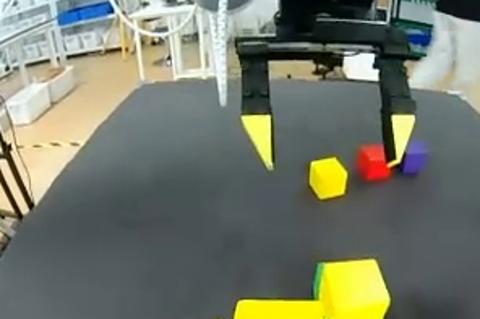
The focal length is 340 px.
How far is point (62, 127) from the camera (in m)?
2.173
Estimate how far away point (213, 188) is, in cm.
37.5
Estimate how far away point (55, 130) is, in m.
2.141
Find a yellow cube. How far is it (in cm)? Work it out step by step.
Pixel: (330, 175)
Edges: (328, 157), (328, 198)
Apparent span = 198 - 157 = 41 px
True span ≈ 4.4 cm
Depth = focal length · true span / apparent span = 340 · 4.4 / 41 = 36.5 cm
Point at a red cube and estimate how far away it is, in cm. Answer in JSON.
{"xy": [372, 164], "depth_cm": 38.5}
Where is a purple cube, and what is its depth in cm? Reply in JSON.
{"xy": [415, 156], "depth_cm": 39.8}
